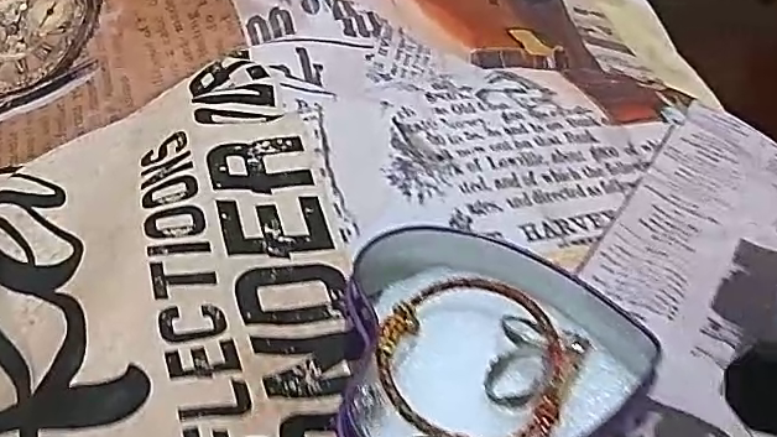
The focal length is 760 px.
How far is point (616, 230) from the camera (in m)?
0.305
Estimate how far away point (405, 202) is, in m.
0.303
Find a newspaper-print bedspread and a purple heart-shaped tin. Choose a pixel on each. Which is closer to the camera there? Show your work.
Newspaper-print bedspread: pixel (98, 240), depth ~ 28.6 cm
Purple heart-shaped tin: pixel (642, 358), depth ~ 21.6 cm
Depths: 21.6 < 28.6
Answer: purple heart-shaped tin
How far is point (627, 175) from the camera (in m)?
0.332
